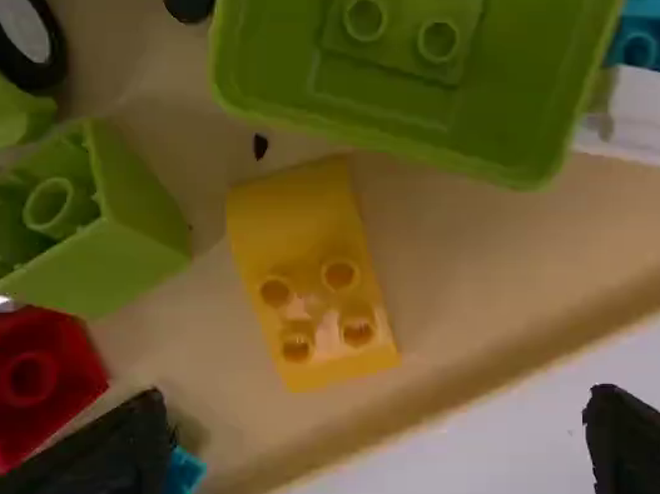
Q: Please tell me if, in the camera image, the end effector must shift up or down to be aimed at the deep green open box near <430, 45>.
A: up
Q: Determine the left-right offset of the deep green open box near <430, 45> from the fingertips. Measure in centimeters.
A: 1 centimeter right
Q: sideways + vertical offset from gripper axis to the smaller green block near <110, 214>
Measure in centimeters.
A: 6 centimeters left and 3 centimeters up
Q: In the left-right direction, how far is the light wooden tray near <506, 272> from the fingers? Measure in centimeters.
A: 4 centimeters right
Q: For the yellow plastic block near <316, 277>, give the up-or-down offset from the gripper's boresight in the wrist image. Measure in centimeters.
A: 1 centimeter up
Q: How far to go forward till I'm level with the deep green open box near <430, 45>? Measure in centimeters.
A: 4 centimeters
Q: Is it a move to the right to line the TCP up with the yellow plastic block near <316, 277>?
A: no
